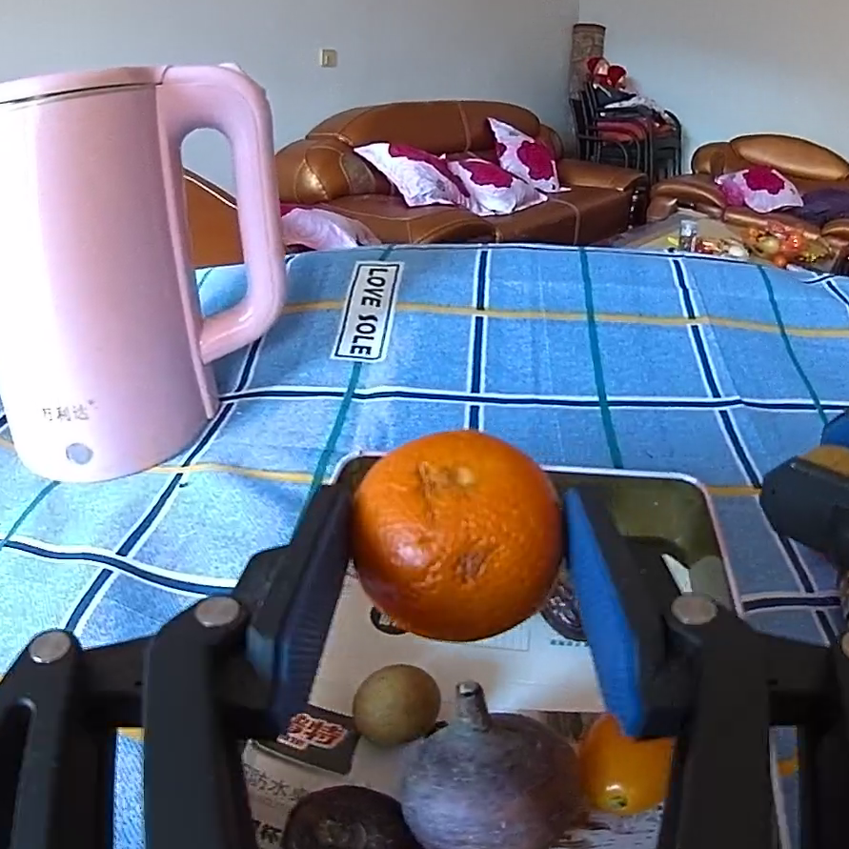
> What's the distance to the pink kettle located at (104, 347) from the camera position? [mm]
~262 millimetres
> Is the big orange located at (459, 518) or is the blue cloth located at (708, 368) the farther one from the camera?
the blue cloth
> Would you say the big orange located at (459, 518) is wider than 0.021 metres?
yes
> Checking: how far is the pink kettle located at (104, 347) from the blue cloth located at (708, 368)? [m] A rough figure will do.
~0.37 metres
